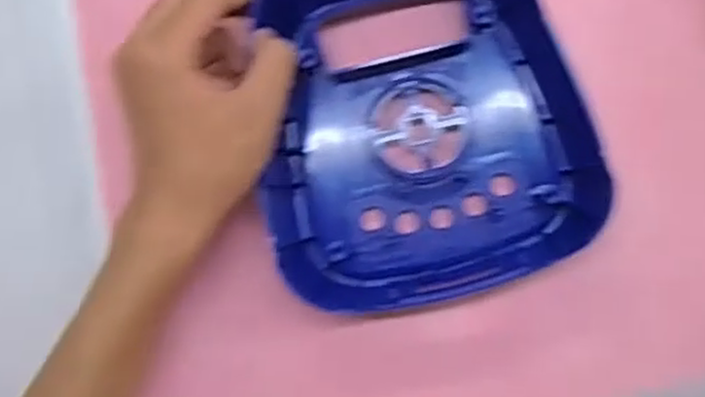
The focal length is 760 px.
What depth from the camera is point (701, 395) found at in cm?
40.2

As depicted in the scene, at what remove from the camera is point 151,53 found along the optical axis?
0.339 m

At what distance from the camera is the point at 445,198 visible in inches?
15.82

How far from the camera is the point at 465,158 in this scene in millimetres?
401

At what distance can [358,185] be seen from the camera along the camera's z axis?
0.402 m

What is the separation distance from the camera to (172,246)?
1.160ft

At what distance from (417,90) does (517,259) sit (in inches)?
4.02

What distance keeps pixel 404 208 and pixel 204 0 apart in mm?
144

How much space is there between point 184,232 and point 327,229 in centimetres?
7.9

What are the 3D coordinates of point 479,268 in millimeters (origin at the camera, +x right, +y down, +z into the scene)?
(68, 35, 398)

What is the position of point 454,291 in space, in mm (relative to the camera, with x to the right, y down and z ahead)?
(54, 46, 393)

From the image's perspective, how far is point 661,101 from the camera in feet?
1.394

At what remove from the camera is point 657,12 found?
0.419 metres

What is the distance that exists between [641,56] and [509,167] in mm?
108

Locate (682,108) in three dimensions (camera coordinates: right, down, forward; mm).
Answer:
(192, -52, 424)

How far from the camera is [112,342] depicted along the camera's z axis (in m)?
0.356
